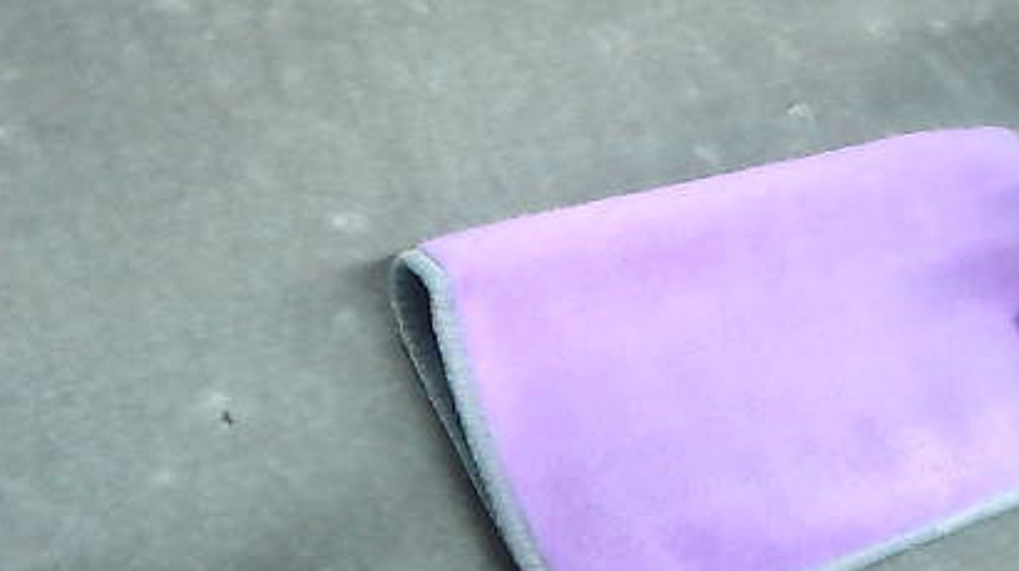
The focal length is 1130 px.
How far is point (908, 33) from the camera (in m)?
0.449
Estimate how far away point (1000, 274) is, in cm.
38.4
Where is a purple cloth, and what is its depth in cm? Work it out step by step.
Position in the image: (712, 388)
Edges: (699, 183), (866, 562)
Apparent size = √((866 − 699)² + (562 − 183)²) = 414 px
Real size ≈ 12.4 cm
Depth = focal length × real size / apparent size = 1130 × 12.4 / 414 = 33.8 cm
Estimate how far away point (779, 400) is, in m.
0.330
